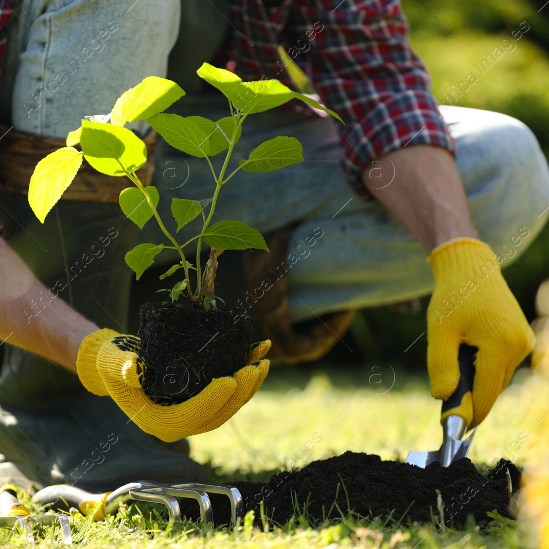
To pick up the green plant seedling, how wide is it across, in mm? The true width of the green plant seedling is 258 mm.
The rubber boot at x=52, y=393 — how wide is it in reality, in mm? The width across the rubber boot at x=52, y=393 works out to 132 mm.
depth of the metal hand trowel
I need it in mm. The camera is separated from the metal hand trowel by 920 mm.
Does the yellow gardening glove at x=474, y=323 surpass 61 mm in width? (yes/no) yes
